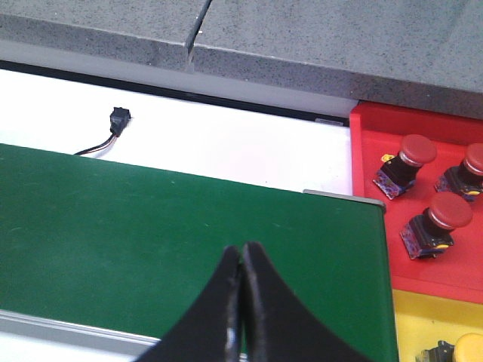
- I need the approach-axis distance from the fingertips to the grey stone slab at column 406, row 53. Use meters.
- 0.391 m
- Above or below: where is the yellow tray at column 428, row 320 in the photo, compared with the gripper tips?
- below
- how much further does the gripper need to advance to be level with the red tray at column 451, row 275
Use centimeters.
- 22.7 cm
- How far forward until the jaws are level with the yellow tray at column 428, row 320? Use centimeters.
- 18.7 cm
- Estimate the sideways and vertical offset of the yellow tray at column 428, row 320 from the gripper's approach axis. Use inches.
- 6.9 in right, then 7.3 in down
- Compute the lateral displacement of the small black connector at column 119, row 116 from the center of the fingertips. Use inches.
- 6.2 in left
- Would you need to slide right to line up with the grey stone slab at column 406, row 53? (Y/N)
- Y
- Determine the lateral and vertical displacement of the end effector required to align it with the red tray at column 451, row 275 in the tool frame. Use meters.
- 0.213 m right, then 0.163 m down
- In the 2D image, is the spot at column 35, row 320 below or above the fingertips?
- below
